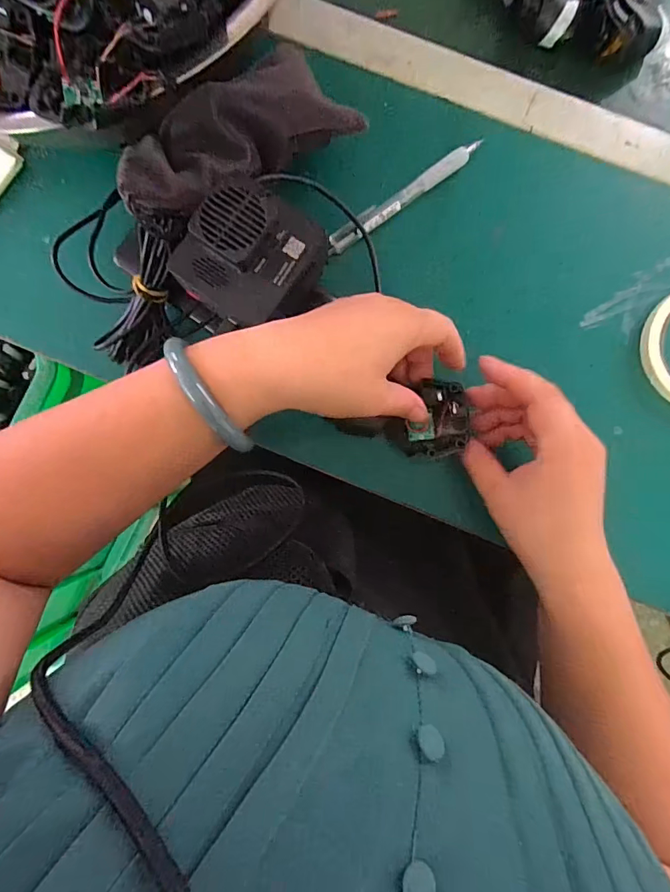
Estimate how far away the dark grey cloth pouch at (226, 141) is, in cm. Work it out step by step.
Opposite edges: (117, 190), (319, 87)
Actual size parallel to the image plane ~ 14.2 cm
Apparent size = sqrt((319 - 117)**2 + (190 - 87)**2) = 227 px
Focal length ~ 450 px
Distance from the camera = focal length * actual size / apparent size = 450 * 14.2 / 227 = 28.1 cm
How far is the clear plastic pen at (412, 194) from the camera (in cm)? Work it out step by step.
Opposite edges: (329, 247), (481, 145)
Actual size parallel to the image plane ~ 13.6 cm
Apparent size = sqrt((481 - 329)**2 + (247 - 145)**2) = 183 px
Distance from the camera = focal length * actual size / apparent size = 450 * 13.6 / 183 = 33.4 cm
